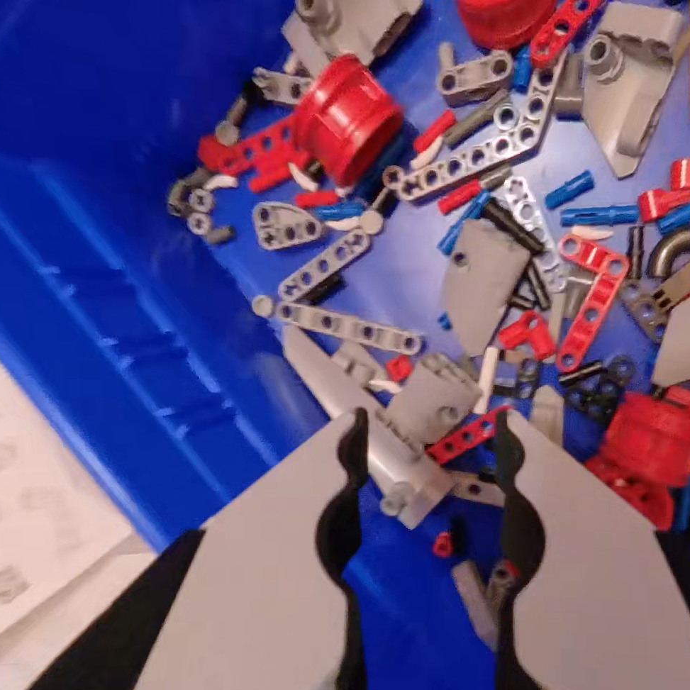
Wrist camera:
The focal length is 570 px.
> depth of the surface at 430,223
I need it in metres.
Approximately 0.209m.
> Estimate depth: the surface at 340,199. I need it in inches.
8.6in or so.
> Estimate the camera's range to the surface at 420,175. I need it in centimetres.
I'd estimate 20.2cm.
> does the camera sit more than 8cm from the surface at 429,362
Yes.
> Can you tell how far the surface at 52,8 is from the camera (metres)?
Close to 0.170m.
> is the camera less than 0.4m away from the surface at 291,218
Yes.
